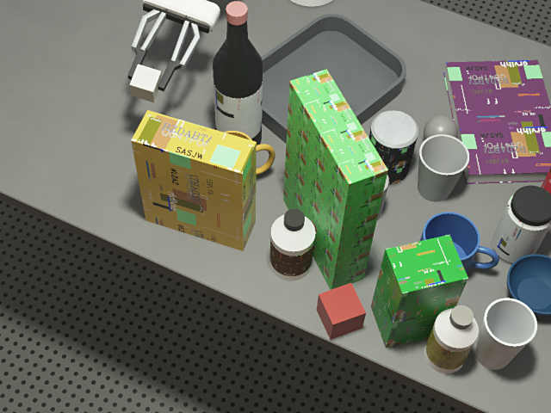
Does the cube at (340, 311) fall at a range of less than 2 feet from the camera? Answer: no
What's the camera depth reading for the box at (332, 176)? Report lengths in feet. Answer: 3.8 feet
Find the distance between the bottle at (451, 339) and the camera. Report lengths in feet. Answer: 4.0 feet
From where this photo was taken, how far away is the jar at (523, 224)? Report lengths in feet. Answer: 4.3 feet
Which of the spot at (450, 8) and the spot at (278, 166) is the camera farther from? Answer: the spot at (450, 8)
